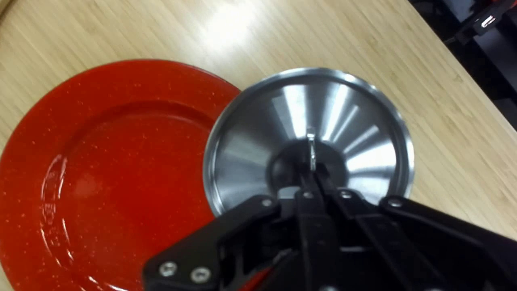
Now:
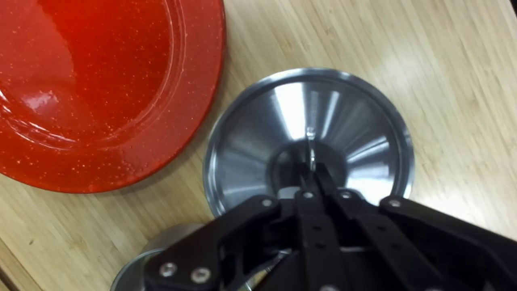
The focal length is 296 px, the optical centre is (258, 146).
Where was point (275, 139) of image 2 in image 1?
moved
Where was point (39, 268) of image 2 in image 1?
out of view
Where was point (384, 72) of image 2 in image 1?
[426, 192]
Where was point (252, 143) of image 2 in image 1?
moved
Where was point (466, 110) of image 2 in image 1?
[500, 211]
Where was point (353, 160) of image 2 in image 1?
moved
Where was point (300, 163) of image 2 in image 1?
moved
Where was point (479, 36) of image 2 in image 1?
[491, 151]
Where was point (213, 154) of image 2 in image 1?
moved
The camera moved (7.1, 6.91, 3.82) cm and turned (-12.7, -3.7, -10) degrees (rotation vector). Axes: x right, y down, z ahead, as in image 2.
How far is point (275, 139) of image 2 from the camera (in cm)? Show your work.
In image 1: it moved, so can't triangulate
Depth ≈ 16.3 cm
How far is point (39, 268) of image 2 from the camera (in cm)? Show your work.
In image 1: out of view, so can't triangulate
Depth ≈ 29.9 cm
